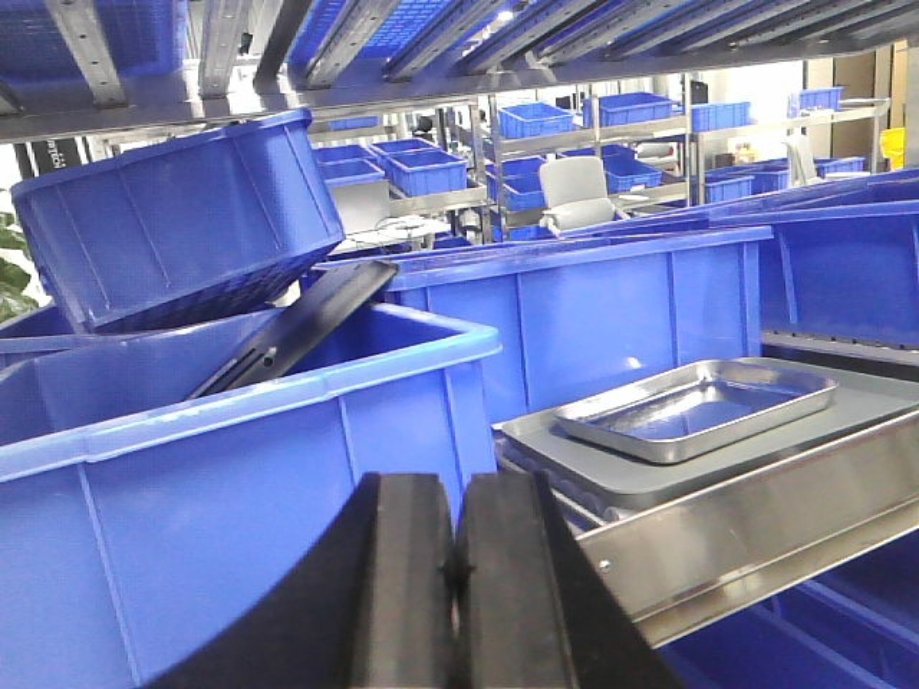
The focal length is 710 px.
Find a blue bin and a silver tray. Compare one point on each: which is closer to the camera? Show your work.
Blue bin: at (135, 251), depth ≈ 82.6 cm
Silver tray: at (691, 409), depth ≈ 73.1 cm
Depths: 73.1 < 82.6
Closer to the camera: silver tray
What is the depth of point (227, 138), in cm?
86.3
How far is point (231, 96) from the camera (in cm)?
116.3
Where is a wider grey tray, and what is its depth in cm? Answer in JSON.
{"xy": [592, 474], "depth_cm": 59.4}
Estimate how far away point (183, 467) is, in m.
0.378
